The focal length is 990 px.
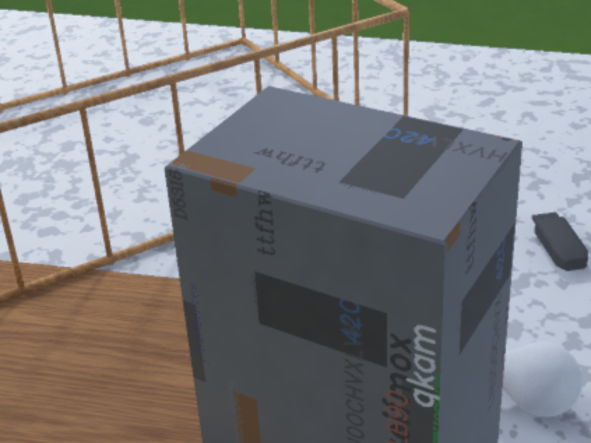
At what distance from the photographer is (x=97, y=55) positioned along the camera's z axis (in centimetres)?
76.9

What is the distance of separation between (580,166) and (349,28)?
0.555ft

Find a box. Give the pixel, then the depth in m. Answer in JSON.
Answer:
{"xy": [345, 308], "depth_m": 0.300}

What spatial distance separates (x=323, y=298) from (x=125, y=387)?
0.18 m

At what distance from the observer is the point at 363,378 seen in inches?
12.27

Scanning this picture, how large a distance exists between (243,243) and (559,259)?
0.829 feet

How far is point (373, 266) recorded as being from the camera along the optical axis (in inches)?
11.21

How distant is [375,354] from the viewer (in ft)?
1.00

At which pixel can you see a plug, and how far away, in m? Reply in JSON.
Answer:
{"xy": [560, 241], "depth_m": 0.517}

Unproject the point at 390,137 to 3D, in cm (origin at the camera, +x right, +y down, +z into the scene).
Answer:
(3.0, -2.7, 31.6)

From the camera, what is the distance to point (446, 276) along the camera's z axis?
27.5 cm

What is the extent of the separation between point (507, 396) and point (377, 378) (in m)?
0.15

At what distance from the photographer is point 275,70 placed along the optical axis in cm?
73.0

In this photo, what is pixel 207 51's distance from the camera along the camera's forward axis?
755 mm

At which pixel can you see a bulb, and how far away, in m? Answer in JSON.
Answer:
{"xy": [542, 379], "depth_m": 0.411}

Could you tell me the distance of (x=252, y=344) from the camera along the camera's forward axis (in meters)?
0.33

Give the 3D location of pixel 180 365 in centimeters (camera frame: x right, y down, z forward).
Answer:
(-5.4, 6.8, 46.8)
